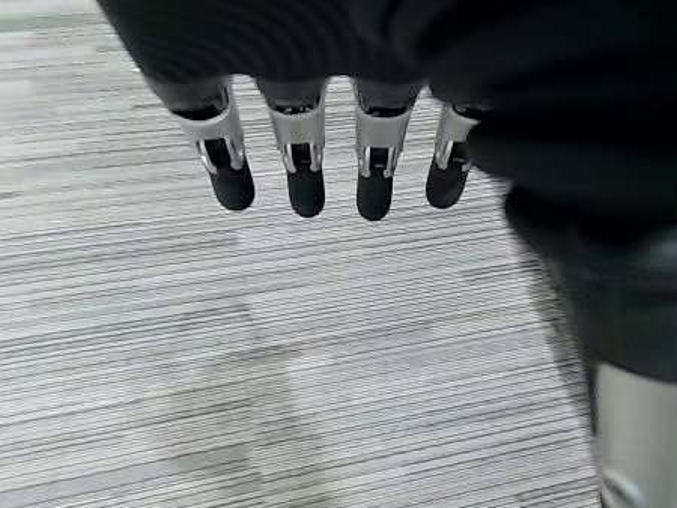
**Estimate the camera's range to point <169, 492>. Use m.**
0.536

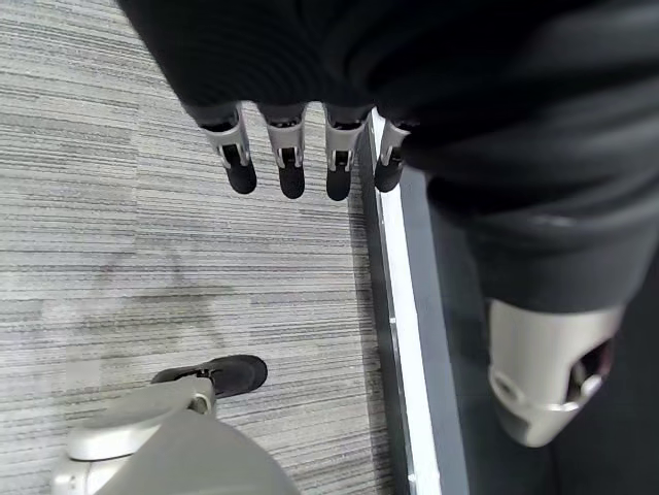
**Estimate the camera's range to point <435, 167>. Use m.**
0.057

